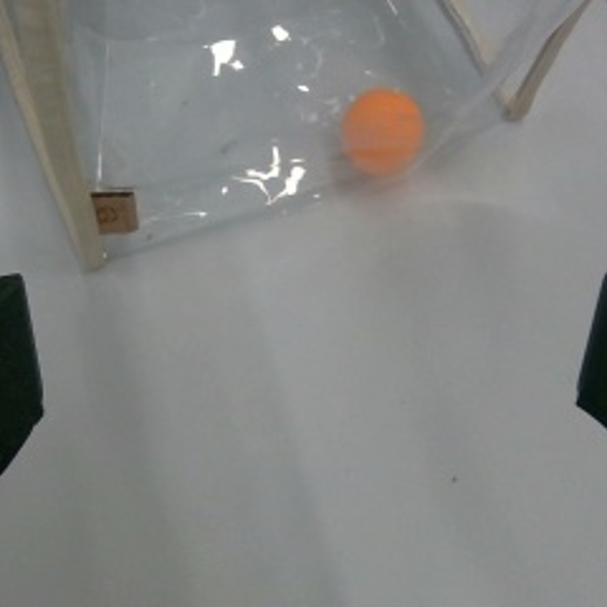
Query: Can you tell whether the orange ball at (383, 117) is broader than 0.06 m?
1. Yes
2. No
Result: 2.
